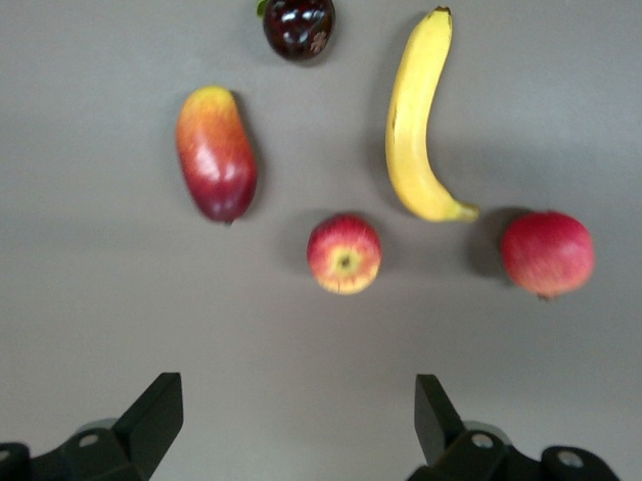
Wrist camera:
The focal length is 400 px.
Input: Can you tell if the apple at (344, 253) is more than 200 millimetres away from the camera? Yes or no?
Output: Yes.
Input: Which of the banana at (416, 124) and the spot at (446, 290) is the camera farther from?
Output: The spot at (446, 290).
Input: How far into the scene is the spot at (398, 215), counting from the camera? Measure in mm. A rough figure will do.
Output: Around 408 millimetres.
